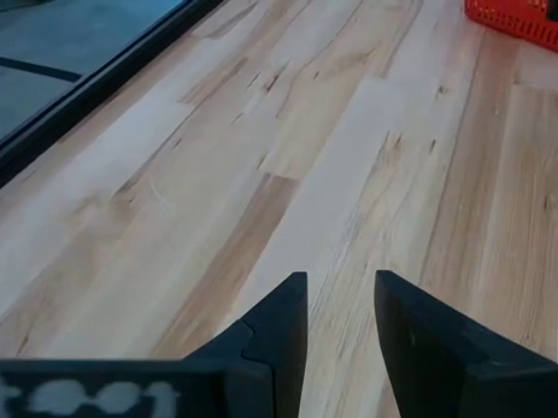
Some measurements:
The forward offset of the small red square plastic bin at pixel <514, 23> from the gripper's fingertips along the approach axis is 341 millimetres.
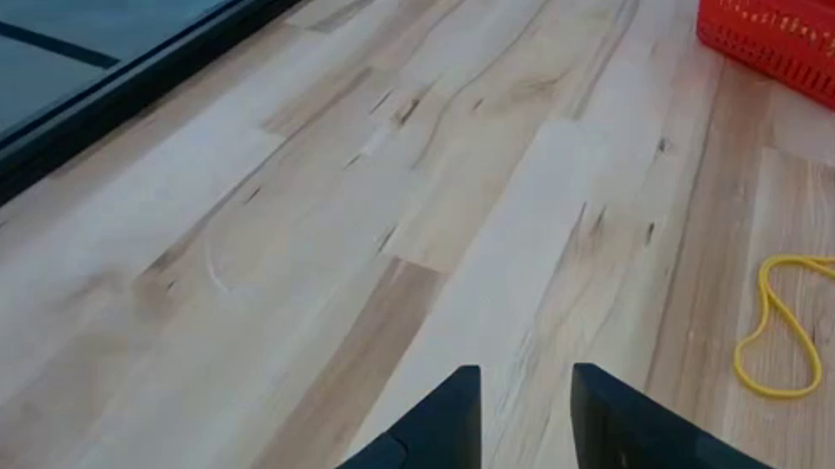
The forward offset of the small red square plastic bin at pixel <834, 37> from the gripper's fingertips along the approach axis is 278 millimetres.
